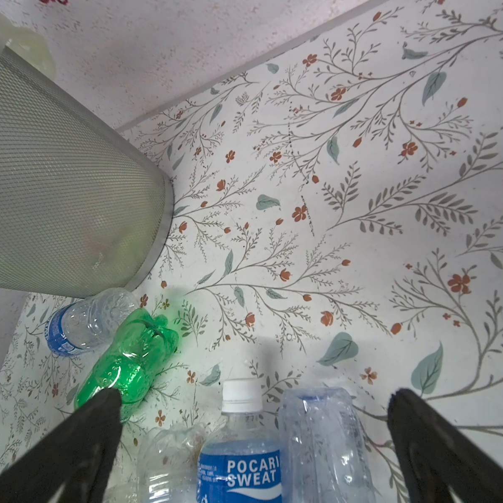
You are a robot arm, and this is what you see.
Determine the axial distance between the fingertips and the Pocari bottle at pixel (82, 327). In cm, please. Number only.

19.7

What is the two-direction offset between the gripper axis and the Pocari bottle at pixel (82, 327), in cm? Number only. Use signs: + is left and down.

[+21.1, +14.4]

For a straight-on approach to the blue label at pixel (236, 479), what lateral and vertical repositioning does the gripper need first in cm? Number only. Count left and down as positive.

[+1.4, +11.4]

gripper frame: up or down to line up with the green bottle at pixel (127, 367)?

down

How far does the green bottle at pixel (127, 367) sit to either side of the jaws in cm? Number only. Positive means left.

+13.2

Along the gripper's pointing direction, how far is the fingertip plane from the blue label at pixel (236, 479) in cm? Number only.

3.5

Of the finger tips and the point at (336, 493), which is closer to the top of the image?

the finger tips

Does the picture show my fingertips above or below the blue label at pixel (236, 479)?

above

